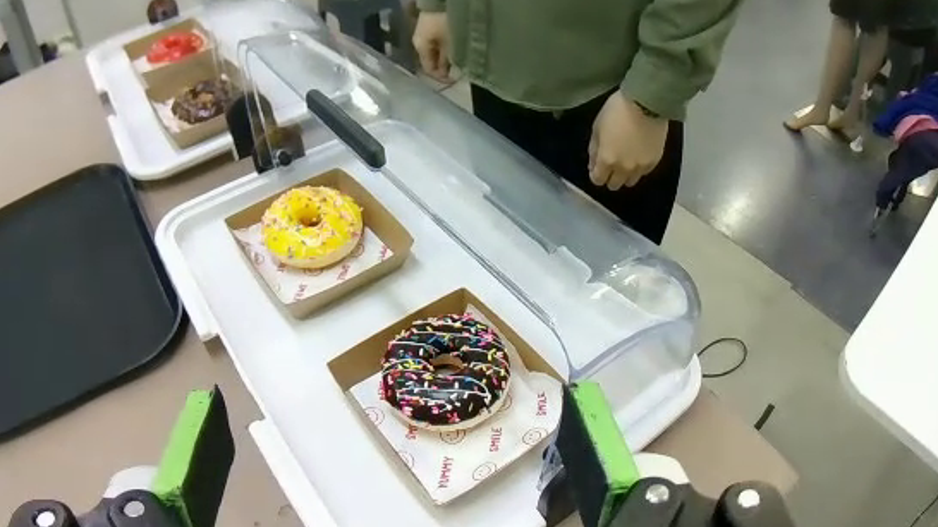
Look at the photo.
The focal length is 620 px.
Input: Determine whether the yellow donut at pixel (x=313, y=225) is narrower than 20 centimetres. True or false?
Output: True.
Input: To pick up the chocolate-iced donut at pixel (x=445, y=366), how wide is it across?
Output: 9.1 centimetres.
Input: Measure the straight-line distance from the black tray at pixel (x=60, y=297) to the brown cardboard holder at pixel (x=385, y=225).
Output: 34.4 centimetres.
